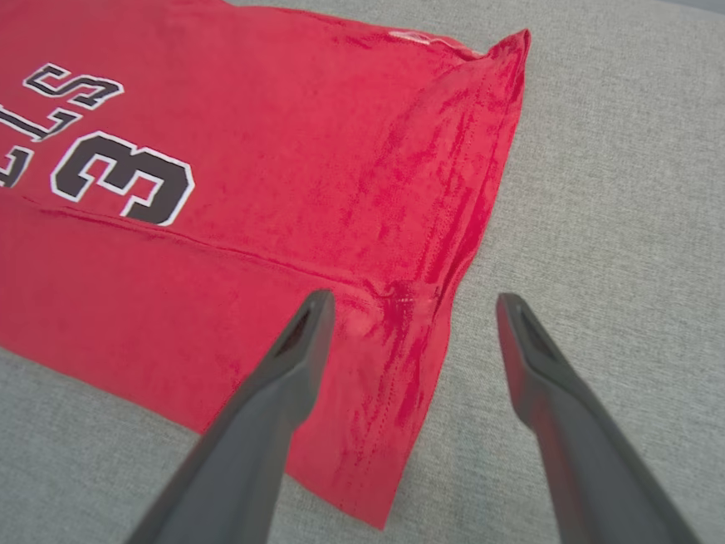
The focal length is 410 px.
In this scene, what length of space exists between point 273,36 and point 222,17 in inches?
1.67

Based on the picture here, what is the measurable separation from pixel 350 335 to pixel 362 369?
1.6 centimetres

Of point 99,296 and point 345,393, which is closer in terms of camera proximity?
point 345,393

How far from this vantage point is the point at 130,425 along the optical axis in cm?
19.0

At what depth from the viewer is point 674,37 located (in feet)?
0.798

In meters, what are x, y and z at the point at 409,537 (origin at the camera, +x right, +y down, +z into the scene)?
(0.019, 0.106, 0.162)

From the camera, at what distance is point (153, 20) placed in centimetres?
28.0

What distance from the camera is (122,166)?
0.232 meters

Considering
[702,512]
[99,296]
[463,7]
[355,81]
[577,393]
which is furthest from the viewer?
[463,7]

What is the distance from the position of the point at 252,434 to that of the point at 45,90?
0.301 meters

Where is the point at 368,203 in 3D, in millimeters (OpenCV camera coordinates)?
(3, -35, 206)

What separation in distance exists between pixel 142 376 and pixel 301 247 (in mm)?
92

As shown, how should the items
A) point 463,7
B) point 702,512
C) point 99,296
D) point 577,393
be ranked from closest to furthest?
point 577,393
point 702,512
point 99,296
point 463,7

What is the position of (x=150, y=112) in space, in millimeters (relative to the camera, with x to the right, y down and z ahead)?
(-123, -93, 245)

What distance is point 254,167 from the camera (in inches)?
8.74

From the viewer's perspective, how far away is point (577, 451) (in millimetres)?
64

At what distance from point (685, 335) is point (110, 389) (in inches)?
10.33

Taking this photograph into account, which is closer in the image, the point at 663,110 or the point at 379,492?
the point at 379,492

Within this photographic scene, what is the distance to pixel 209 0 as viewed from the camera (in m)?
0.280

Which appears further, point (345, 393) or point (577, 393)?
point (345, 393)

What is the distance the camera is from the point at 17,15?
301mm

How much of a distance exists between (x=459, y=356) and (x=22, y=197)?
0.817ft

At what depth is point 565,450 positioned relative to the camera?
65mm
